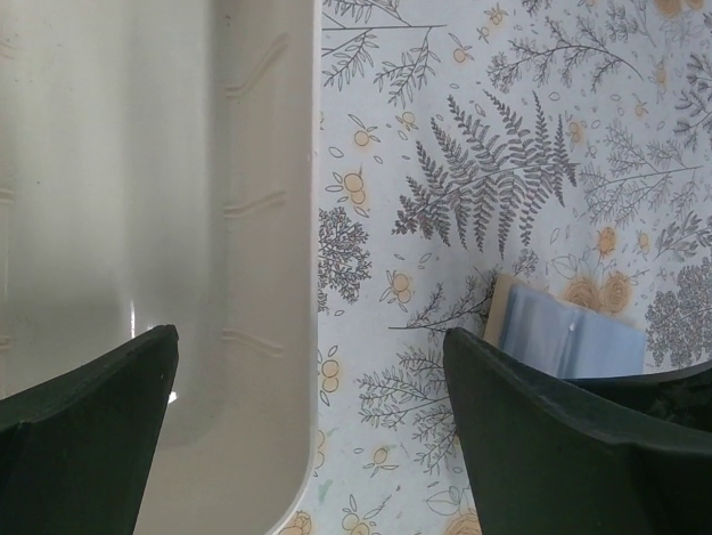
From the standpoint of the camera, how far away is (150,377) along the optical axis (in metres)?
0.121

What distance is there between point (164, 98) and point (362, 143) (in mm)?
101

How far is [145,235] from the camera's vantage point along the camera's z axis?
20.2cm

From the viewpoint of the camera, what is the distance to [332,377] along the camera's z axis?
249 millimetres

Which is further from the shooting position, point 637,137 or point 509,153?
point 637,137

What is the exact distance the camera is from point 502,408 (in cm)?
10.5

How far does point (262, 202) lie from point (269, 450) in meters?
0.092

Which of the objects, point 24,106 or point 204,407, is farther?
point 204,407

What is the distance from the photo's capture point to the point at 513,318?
305 millimetres

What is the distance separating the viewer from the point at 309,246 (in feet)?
0.524

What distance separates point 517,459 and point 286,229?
10.6 cm

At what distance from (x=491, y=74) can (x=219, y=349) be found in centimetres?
22.9

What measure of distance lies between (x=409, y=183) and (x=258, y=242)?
0.113 meters

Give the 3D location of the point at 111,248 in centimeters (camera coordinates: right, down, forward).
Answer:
(-10.1, -0.8, 19.5)

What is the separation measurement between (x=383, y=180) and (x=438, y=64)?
79 millimetres

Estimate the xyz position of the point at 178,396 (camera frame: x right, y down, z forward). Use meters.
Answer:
(-0.078, 0.056, 0.208)

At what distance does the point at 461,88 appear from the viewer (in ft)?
0.965

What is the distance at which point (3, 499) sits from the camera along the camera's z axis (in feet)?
0.205

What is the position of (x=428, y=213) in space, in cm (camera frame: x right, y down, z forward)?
(4.0, -3.0, 28.1)

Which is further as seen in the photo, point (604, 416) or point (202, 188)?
point (202, 188)

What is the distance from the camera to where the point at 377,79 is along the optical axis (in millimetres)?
264

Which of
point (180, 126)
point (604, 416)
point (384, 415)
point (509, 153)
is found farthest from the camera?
point (509, 153)

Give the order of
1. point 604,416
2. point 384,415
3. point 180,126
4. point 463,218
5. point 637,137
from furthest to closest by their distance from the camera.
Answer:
point 637,137 → point 463,218 → point 384,415 → point 180,126 → point 604,416
